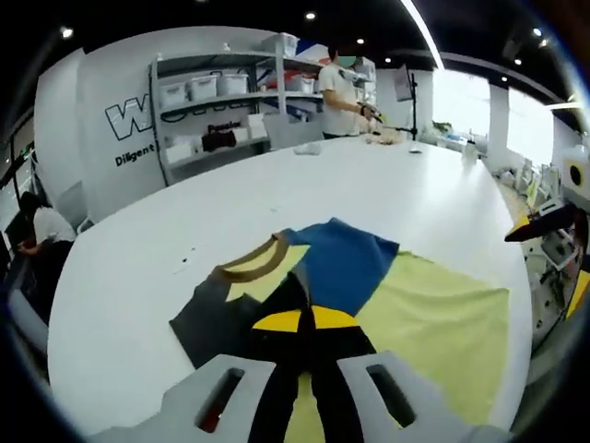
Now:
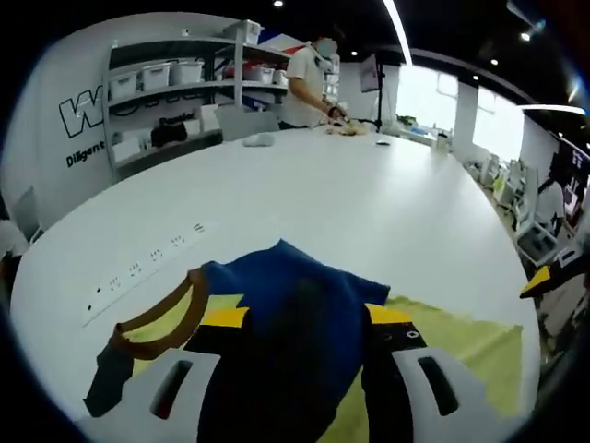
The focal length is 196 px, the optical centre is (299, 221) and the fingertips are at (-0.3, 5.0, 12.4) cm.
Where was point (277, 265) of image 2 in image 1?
[332, 231]
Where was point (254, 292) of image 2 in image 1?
[317, 245]
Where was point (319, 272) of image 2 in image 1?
[357, 235]
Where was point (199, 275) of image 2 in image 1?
[281, 235]
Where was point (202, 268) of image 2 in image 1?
[282, 232]
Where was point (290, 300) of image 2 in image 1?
[339, 248]
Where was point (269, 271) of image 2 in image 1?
[327, 235]
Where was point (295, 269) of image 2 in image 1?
[343, 234]
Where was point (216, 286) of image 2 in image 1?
[293, 241]
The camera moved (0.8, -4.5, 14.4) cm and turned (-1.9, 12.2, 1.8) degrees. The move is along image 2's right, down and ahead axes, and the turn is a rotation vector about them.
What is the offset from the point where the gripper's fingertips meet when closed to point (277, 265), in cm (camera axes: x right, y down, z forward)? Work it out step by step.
Match in image 1: (332, 231)
Lens distortion: small
Without the rotation = (332, 231) rotated by (1.9, -12.2, -1.8) degrees = (290, 224)
Shift in y = 224 - 265 = -41 px
Pixels from centre = 224 - 221 = 3 px
Depth = (focal length * move down - pixels from centre * move ahead) / shift = (196 * (-4.5) - 3 * 14.4) / (-41) = (-882 - 43.2) / (-41) = -925.2 / (-41) = 22.6 cm
Right of the camera = (x - centre x) * depth / focal length = (277 - 299) * 22.6 / 196 = -2.5 cm
Down from the camera = (y - centre y) * depth / focal length = (265 - 221) * 22.6 / 196 = 5.1 cm
From the fingertips = (right, down, depth) - fingertips = (-2.5, 5.1, 22.6) - (-0.3, 5.0, 12.4) = (-2.2, 0.1, 10.2) cm
Between the fingers? no
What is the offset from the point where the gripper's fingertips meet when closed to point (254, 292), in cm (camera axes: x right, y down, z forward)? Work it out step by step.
Match in image 1: (317, 245)
Lens distortion: too large to triangulate
Depth: about 18.6 cm
Right of the camera: about -4.5 cm
Down from the camera: about 7.1 cm
From the fingertips = (right, down, depth) - fingertips = (-4.5, 7.1, 18.6) - (-0.3, 5.0, 12.4) = (-4.2, 2.1, 6.2) cm
Between the fingers? no
